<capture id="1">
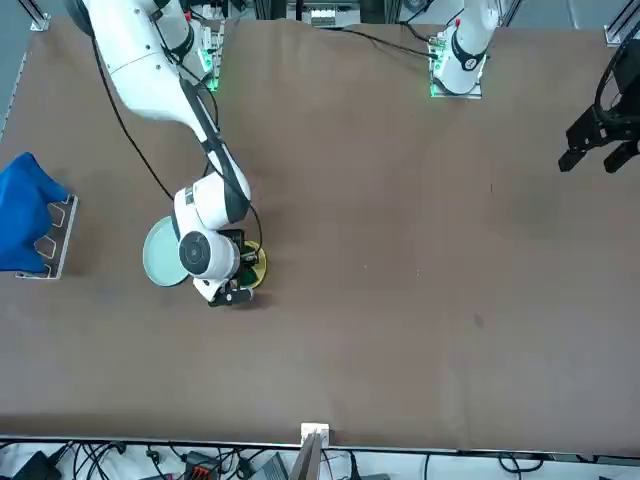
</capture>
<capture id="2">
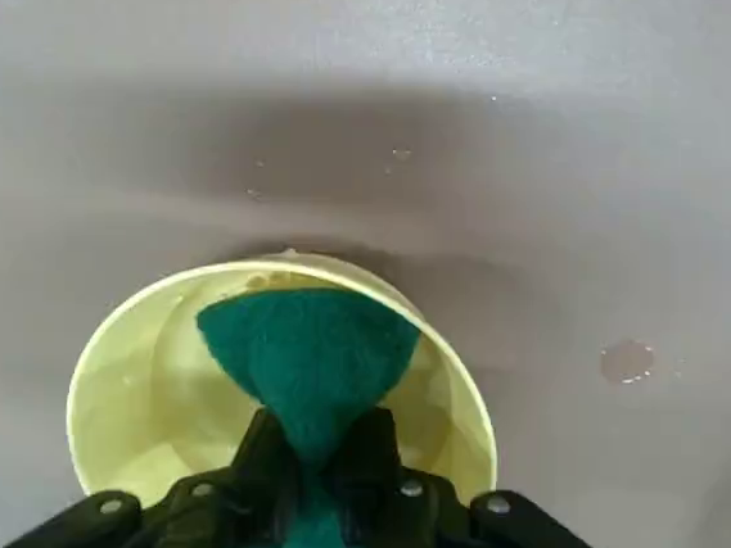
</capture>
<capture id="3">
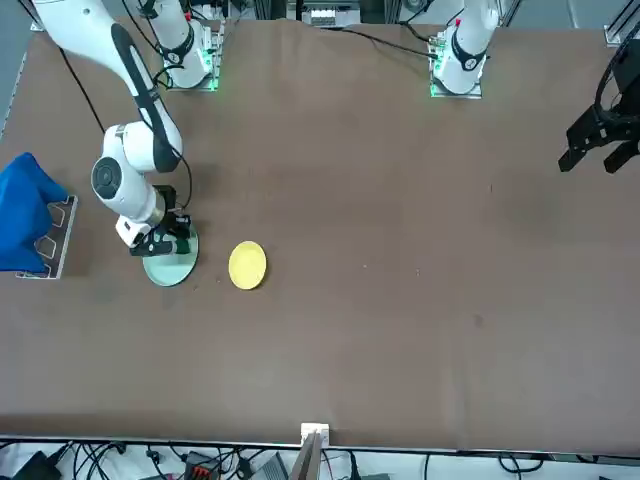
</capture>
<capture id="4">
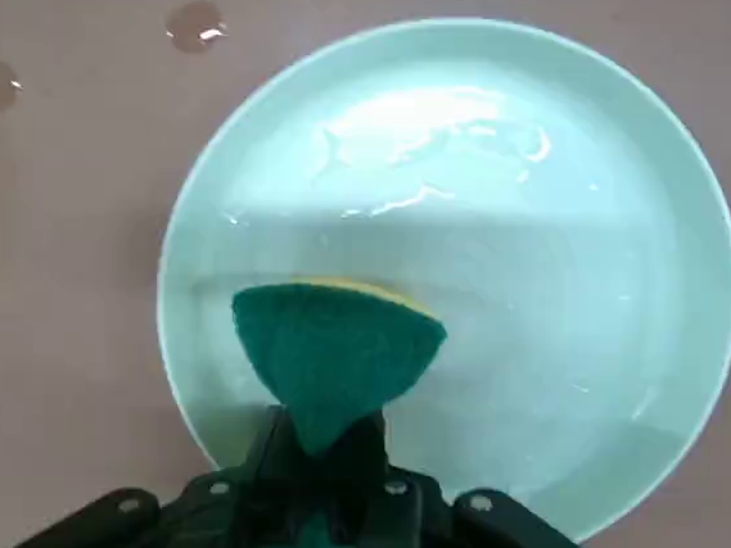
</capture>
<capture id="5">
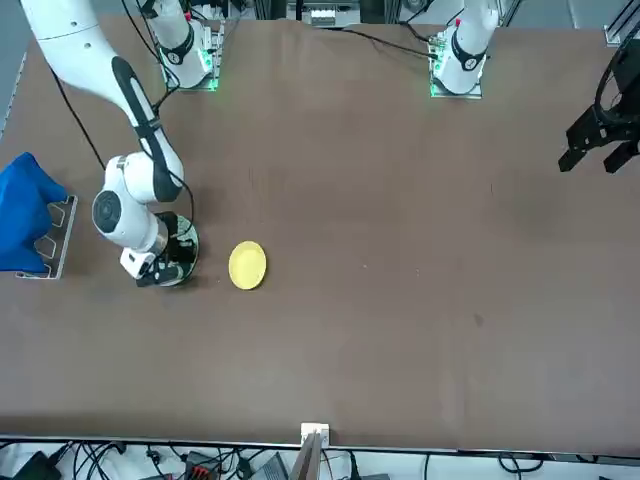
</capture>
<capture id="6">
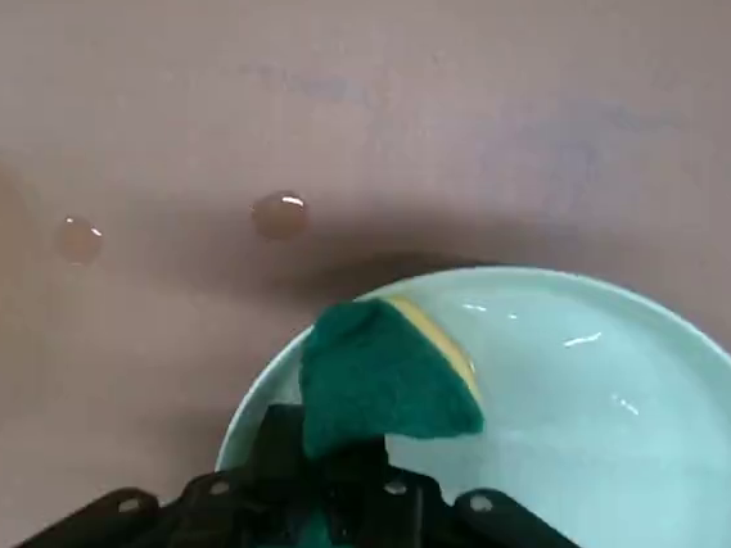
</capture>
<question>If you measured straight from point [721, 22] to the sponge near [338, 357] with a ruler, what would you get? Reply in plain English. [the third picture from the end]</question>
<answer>Roughly 6.2 inches in a straight line.</answer>
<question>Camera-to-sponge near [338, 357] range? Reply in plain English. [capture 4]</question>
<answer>5.0 inches.</answer>
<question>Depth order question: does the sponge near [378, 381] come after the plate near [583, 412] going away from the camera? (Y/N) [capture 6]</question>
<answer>N</answer>
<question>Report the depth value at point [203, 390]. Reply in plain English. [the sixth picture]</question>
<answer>It's roughly 7.0 inches from the lens.</answer>
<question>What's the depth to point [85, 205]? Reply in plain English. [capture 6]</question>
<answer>I'd estimate 6.7 inches.</answer>
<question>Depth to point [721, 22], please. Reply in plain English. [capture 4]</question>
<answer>6.2 inches, roughly.</answer>
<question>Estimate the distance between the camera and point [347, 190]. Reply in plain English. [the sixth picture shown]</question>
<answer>Looks like 6.3 inches.</answer>
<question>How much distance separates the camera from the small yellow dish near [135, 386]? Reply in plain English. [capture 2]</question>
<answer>The depth is 5.9 inches.</answer>
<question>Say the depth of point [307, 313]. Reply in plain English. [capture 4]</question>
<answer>Maybe 5.1 inches.</answer>
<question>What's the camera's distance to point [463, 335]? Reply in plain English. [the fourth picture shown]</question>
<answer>The camera is 7.0 inches from point [463, 335].</answer>
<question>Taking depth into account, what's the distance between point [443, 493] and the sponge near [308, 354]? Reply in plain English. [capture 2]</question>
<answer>1.8 inches</answer>
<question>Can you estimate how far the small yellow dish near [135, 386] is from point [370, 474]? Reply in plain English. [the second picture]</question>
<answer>Roughly 3.3 inches in a straight line.</answer>
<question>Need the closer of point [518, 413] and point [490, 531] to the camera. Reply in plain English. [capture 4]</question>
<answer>Closer: point [490, 531]</answer>
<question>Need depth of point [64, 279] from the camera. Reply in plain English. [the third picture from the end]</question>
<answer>About 7.0 inches from the camera.</answer>
